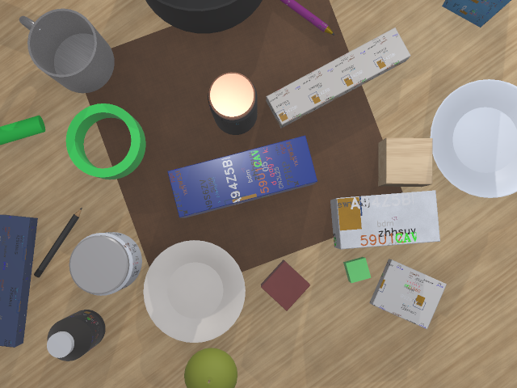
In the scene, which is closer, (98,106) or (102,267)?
(102,267)

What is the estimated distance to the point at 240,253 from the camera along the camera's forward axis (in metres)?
0.98

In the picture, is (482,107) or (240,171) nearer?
(240,171)

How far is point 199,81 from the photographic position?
39.16 inches

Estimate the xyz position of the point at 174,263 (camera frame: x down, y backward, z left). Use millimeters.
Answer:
(97, -975, 117)

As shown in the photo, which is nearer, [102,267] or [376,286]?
[102,267]

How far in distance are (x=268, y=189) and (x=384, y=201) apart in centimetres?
15.1

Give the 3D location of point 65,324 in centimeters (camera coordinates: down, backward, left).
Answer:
(16.4, -87.7, 24.3)

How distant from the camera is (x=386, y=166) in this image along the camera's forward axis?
0.93 metres

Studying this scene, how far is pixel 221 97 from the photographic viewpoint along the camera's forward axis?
0.85m

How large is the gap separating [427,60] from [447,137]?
0.377 feet

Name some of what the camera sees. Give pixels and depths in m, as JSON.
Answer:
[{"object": "pencil", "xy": [57, 244], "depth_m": 0.976}, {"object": "block", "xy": [405, 162], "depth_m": 0.928}]

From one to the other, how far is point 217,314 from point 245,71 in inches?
13.54

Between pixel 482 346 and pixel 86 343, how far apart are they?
540mm

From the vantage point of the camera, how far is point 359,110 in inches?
39.10

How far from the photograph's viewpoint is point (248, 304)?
0.98 meters

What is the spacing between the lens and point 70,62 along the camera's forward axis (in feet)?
3.25

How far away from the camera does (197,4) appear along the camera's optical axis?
995mm
